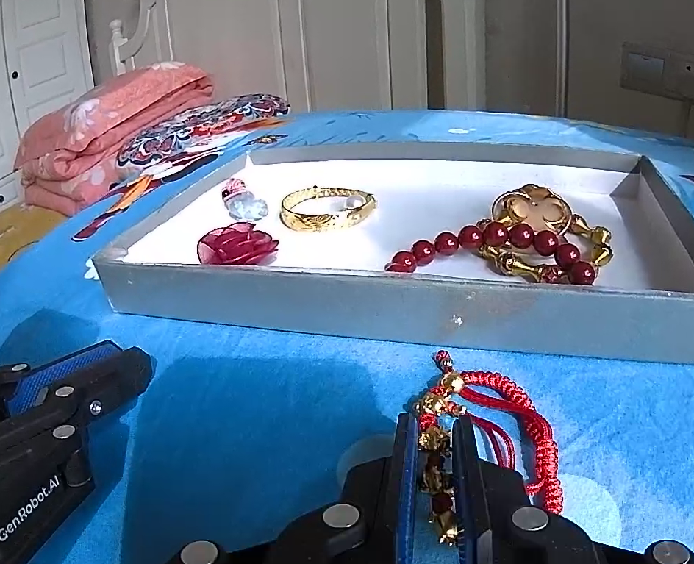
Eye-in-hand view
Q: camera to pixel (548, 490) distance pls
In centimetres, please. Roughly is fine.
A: Around 10 cm.
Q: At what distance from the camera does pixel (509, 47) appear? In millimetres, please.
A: I'd estimate 747 mm.
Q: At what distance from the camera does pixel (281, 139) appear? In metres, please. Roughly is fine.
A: Roughly 0.48 m from the viewpoint.
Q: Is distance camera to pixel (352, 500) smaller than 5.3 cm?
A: No.
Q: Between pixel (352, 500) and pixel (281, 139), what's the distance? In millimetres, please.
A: Approximately 456 mm.
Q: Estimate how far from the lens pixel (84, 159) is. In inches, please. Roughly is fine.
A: I'd estimate 39 in.
